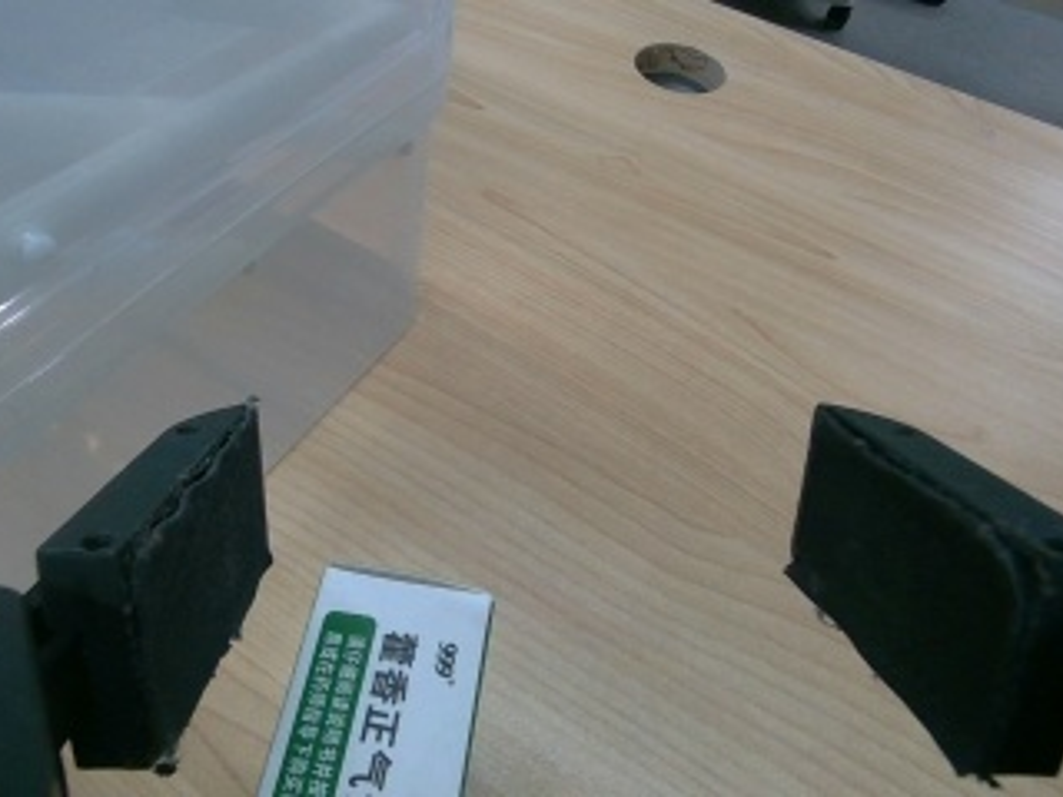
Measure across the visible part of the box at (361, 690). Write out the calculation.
Physical size ≈ 2.6 cm
Opposite edges: (295, 679), (472, 709)
Size in pixels = sqrt((472 - 295)^2 + (709 - 679)^2) = 180 px
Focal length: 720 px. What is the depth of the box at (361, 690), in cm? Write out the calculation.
Depth = focal length * physical size / size in pixels = 720 * 2.6 / 180 = 10.4 cm
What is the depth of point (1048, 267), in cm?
31.8
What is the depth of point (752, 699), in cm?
19.9
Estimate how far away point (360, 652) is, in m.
0.108
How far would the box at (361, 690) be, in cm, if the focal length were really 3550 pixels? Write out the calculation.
Depth = focal length * physical size / size in pixels = 3550 * 2.6 / 180 = 51.3 cm
